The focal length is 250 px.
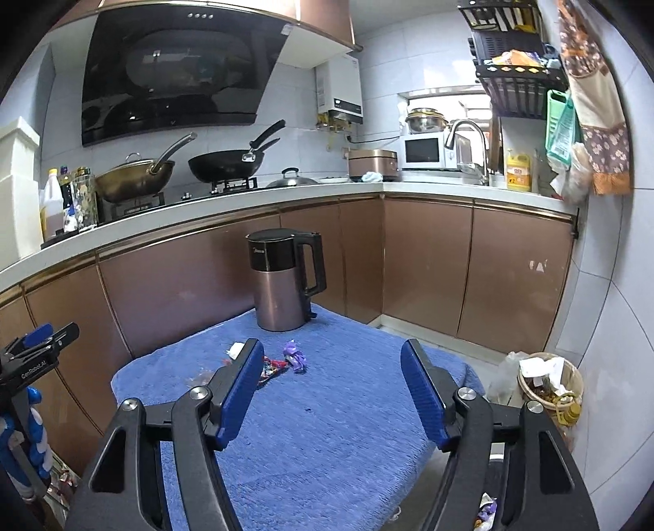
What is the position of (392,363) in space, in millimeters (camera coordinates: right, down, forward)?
(123, 174, 486)

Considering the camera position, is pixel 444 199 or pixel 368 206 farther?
pixel 368 206

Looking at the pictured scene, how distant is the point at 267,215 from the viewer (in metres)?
0.744

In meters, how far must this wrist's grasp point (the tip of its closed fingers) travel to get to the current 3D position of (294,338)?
0.488

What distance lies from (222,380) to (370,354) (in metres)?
0.478

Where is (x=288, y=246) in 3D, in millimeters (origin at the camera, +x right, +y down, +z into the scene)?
(-100, -74, 576)

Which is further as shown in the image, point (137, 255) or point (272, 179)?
point (272, 179)

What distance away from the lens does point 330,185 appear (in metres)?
0.899

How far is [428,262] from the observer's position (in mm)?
1114

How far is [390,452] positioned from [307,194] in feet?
2.553

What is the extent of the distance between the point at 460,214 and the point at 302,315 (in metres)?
0.771

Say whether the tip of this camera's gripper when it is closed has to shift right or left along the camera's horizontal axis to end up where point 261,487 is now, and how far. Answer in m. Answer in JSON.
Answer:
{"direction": "left", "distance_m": 0.095}

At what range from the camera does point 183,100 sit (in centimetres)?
75.2

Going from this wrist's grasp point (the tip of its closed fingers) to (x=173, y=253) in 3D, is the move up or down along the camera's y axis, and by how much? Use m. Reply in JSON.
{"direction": "up", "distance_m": 0.101}

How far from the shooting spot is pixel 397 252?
3.988ft

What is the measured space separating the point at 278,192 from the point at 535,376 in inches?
39.83

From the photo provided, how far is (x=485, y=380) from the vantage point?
36.15 inches

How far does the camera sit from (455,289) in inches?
41.58

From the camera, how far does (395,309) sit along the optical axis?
52.41 inches

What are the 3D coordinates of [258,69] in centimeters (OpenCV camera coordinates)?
(-34.0, -96.7, 83.0)

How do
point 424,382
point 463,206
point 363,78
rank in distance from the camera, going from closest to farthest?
point 424,382, point 463,206, point 363,78

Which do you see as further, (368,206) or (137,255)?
(368,206)

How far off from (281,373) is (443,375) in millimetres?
442

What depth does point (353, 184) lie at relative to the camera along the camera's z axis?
0.987 metres

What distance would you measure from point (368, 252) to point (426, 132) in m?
0.963

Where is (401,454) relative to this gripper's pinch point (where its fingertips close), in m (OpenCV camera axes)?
(0.098, 0.214, 0.156)

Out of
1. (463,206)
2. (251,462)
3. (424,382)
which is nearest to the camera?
(424,382)
